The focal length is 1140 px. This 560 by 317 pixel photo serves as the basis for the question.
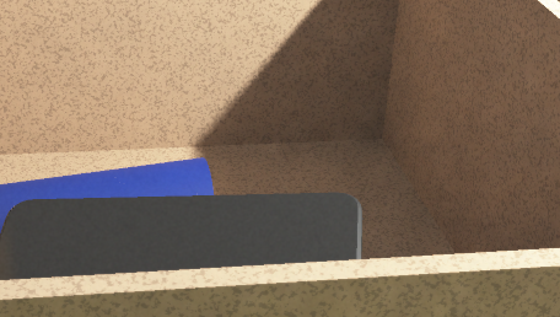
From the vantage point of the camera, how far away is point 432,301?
332mm

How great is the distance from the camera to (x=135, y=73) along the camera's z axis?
70.4 cm

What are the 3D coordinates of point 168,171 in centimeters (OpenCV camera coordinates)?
(-5.6, 0.7, 57.4)

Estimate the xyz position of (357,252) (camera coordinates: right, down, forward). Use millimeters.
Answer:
(31, 37, 459)

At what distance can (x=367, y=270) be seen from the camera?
0.325 m

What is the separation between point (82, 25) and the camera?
2.235 ft

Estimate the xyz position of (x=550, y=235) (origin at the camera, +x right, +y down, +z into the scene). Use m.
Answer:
(0.124, 0.035, 0.533)

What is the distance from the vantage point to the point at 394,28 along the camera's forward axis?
28.70 inches

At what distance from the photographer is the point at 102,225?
19.08 inches

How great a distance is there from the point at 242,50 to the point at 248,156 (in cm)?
6.9

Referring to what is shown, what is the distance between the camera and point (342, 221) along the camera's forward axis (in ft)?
1.548

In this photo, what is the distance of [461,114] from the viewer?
0.630 m

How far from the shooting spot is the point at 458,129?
2.083ft
